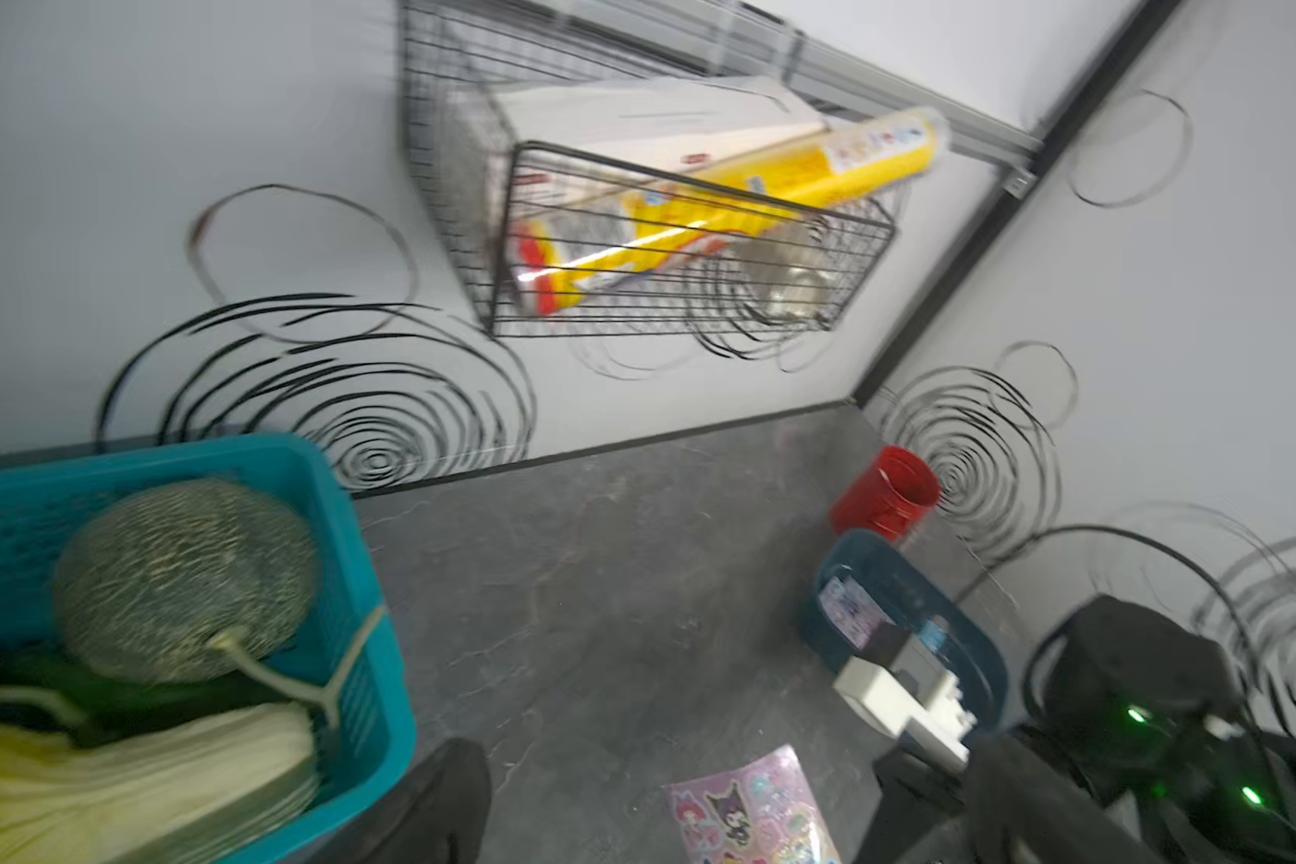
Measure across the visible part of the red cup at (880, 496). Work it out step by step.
Real span ≈ 8.4 cm
Opposite edges: (859, 477), (911, 524)
Span in pixels = √((911 - 859)² + (524 - 477)²) = 70 px
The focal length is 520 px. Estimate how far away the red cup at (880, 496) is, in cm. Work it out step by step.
Depth = focal length · real span / span in pixels = 520 · 8.4 / 70 = 62.4 cm
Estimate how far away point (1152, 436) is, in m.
0.654
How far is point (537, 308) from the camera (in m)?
0.243
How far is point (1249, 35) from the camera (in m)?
0.532
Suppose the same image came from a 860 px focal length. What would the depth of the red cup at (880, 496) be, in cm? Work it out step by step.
Depth = focal length · real span / span in pixels = 860 · 8.4 / 70 = 103.2 cm
